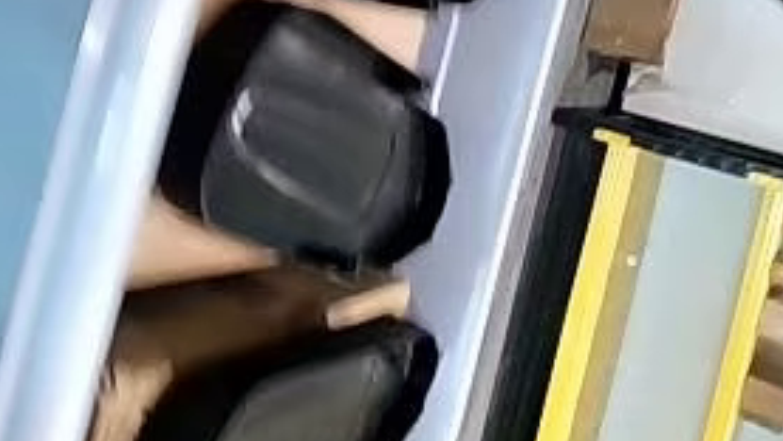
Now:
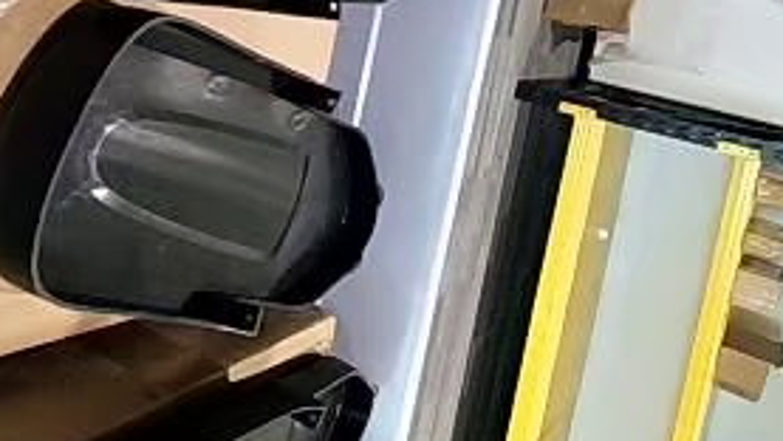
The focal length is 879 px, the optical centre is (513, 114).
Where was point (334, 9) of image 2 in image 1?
[426, 10]
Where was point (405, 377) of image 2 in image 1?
[467, 344]
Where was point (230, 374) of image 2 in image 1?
[327, 320]
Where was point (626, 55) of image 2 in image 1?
[659, 86]
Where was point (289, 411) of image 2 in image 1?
[375, 356]
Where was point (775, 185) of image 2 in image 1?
out of view
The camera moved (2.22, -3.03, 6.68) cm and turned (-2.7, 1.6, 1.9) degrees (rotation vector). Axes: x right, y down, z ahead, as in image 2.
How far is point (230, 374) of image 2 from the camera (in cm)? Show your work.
In image 1: (327, 320)
Lens distortion: small
With the camera's turn undone = (327, 320) rotated by (2.7, -1.6, -1.9) degrees = (309, 284)
Shift in y = 284 - 374 = -90 px
Pixels from centre = 284 - 114 = 170 px
Depth = (focal length * move down - pixels from centre * move ahead) / shift = (879 * (-3.03) - 170 * 6.68) / (-90) = (-2663.37 - 1135.6) / (-90) = -3798.97 / (-90) = 42.2 cm
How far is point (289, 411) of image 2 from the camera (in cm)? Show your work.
In image 1: (375, 356)
Lens distortion: small
With the camera's turn undone = (375, 356) rotated by (2.7, -1.6, -1.9) degrees = (359, 318)
Shift in y = 318 - 411 = -93 px
Pixels from centre = 318 - 114 = 204 px
Depth = (focal length * move down - pixels from centre * move ahead) / shift = (879 * (-3.03) - 204 * 6.68) / (-93) = (-2663.37 - 1362.72) / (-93) = -4026.09 / (-93) = 43.3 cm
